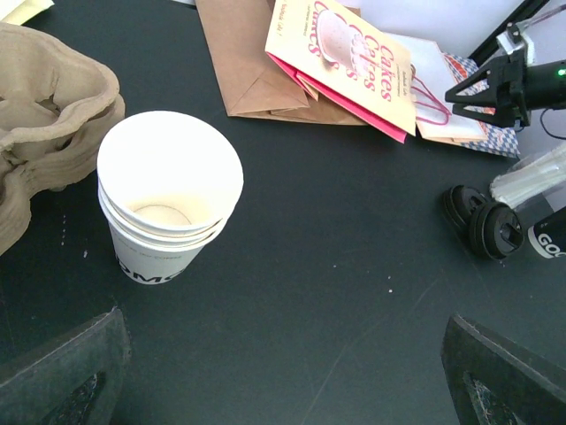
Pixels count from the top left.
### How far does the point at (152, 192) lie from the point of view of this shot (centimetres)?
about 29.1 cm

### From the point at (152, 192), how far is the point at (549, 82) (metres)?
about 0.484 m

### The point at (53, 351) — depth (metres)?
about 0.070 m

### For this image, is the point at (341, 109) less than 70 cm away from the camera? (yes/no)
yes

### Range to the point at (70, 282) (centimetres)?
about 28.8 cm

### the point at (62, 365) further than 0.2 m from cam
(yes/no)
no

